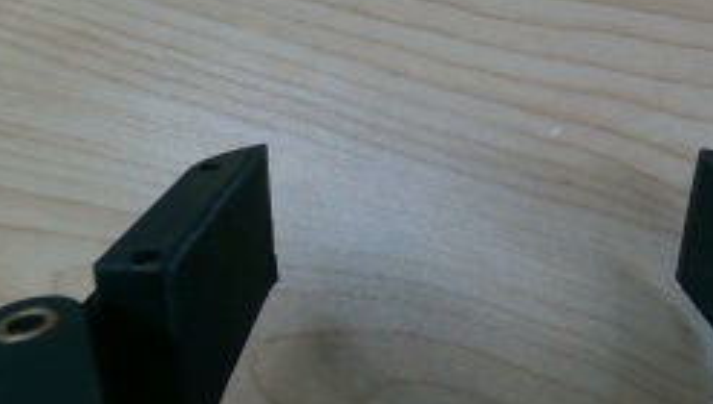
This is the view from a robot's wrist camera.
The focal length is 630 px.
pixel 500,321 depth value - 0.108 m
depth at pixel 570,399 - 0.100 m
pixel 590,220 depth - 0.114 m
